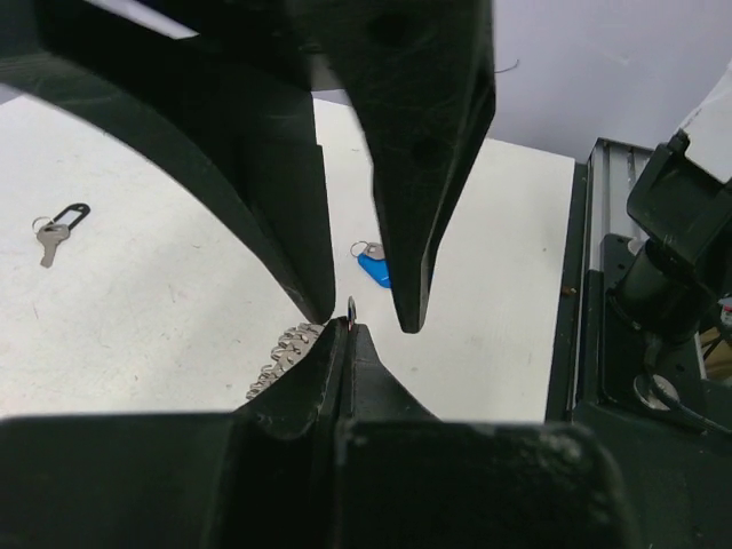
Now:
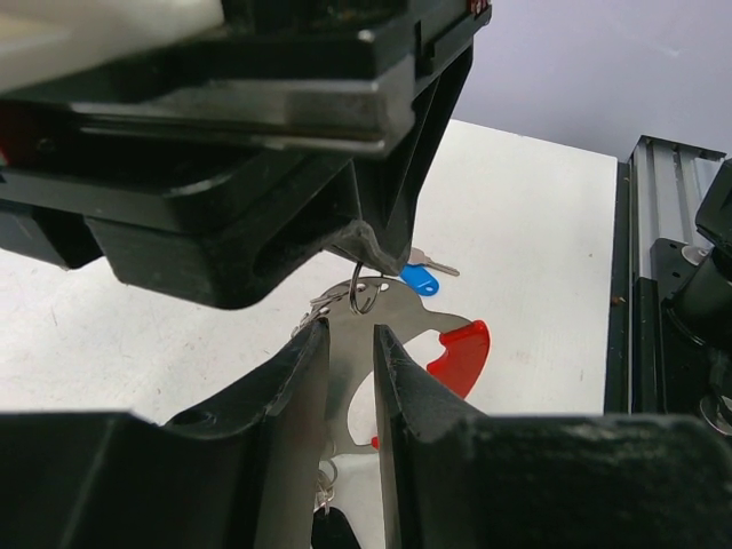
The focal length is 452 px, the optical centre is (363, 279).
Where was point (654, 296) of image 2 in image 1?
[600, 286]
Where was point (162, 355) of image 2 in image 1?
[139, 344]
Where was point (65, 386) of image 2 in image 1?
[46, 374]
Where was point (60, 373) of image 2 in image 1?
[41, 362]
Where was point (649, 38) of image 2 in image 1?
[601, 47]
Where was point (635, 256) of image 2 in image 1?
[587, 250]
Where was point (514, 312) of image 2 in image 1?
[471, 302]
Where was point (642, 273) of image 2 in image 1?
[591, 266]
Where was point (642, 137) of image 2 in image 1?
[599, 140]
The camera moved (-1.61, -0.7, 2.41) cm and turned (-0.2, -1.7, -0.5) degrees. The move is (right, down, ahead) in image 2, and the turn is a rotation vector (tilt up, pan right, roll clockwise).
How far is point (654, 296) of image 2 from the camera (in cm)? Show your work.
Match in image 1: (600, 286)
Lens distortion: small
Without the rotation = (600, 286) rotated by (0.2, 1.7, 0.5) degrees = (617, 287)
Disparity in x = 617 - 654 = -37 px
Pixels from centre = 617 - 363 = 254 px
Depth = (focal length · move right - pixels from centre · move ahead) / disparity = (452 · (-1.61) - 254 · 2.41) / (-37) = (-727.72 - 612.14) / (-37) = -1339.86 / (-37) = 36.2 cm
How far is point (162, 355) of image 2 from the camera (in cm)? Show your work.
Match in image 1: (139, 344)
Lens distortion: small
Without the rotation = (139, 344) rotated by (0.2, 1.7, 0.5) degrees = (155, 340)
Disparity in y = 340 - 355 = -15 px
Pixels from centre = 340 - 279 = 61 px
Depth = (focal length · move down - pixels from centre · move ahead) / disparity = (452 · (-0.7) - 61 · 2.41) / (-15) = (-316.4 - 147.01) / (-15) = -463.41 / (-15) = 30.9 cm
